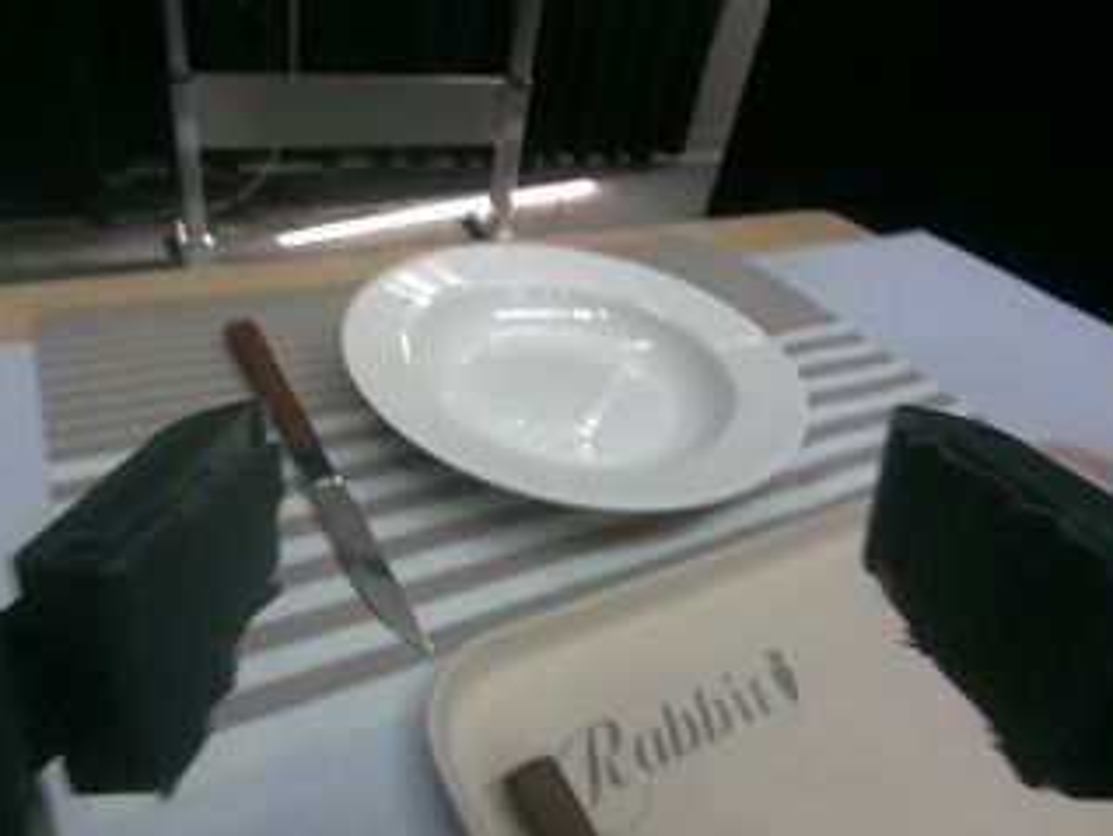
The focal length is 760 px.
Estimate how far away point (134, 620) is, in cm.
6.3
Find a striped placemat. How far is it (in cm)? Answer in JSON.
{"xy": [502, 554], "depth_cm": 29.2}
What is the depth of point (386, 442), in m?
0.333
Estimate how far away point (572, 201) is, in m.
2.308
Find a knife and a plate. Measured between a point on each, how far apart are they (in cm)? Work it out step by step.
Knife: at (358, 550), depth: about 28.1 cm
Plate: at (579, 376), depth: about 38.6 cm
Difference across the image: about 11.6 cm
Depth difference = 38.6 - 28.1 = 10.5 cm
Distance = sqrt(difference across the image^2 + depth difference^2) = sqrt(11.6^2 + 10.5^2) = 15.6 cm
